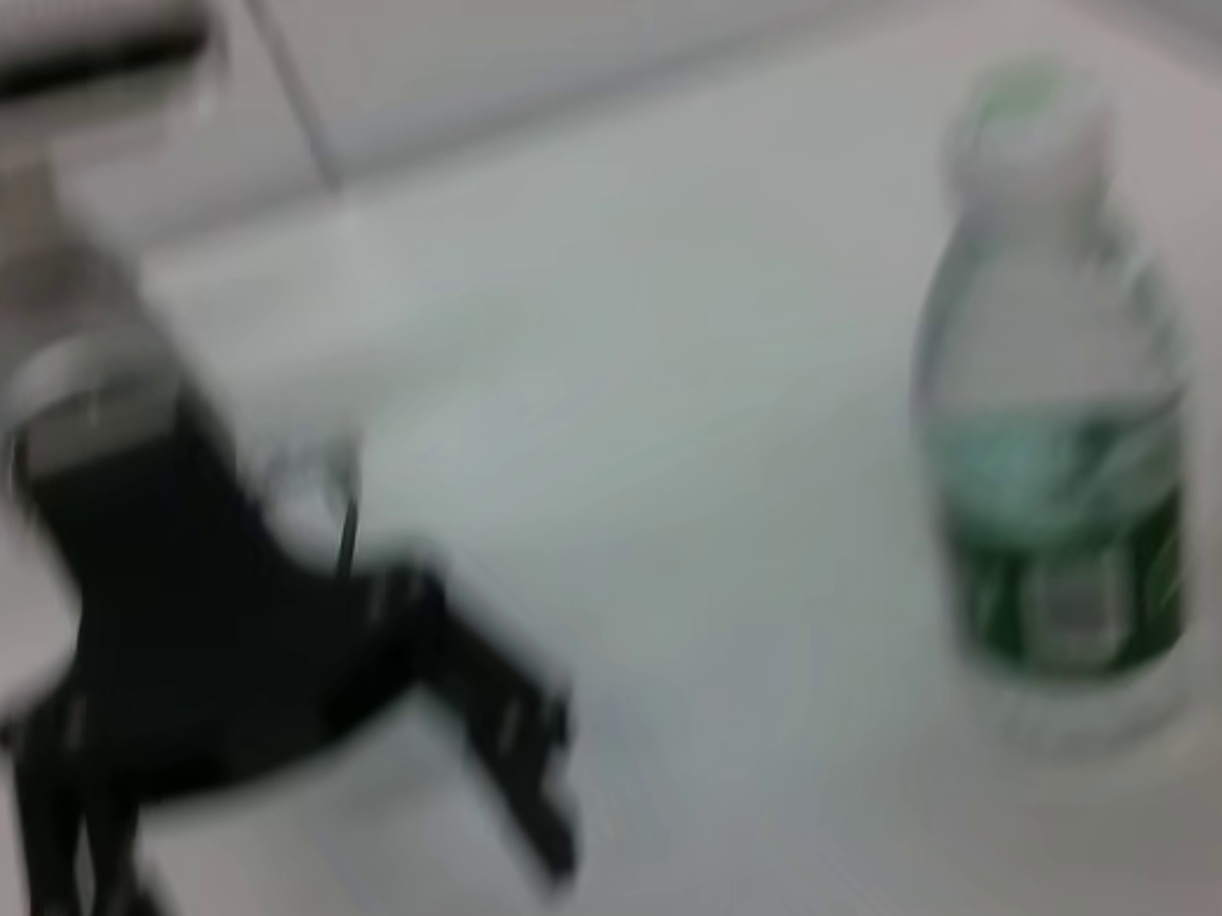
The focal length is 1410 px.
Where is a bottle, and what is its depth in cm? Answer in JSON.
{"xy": [1047, 349], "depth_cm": 29.0}
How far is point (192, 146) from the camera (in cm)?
72.4
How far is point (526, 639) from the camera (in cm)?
44.4
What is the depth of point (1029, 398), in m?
0.297
